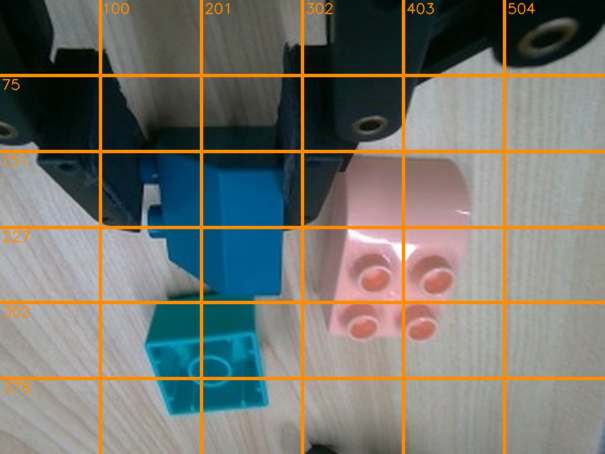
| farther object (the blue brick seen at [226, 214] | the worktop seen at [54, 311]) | worktop |
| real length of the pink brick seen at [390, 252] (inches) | 2 |
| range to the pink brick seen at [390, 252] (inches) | 4 |
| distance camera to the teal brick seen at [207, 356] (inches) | 5 |
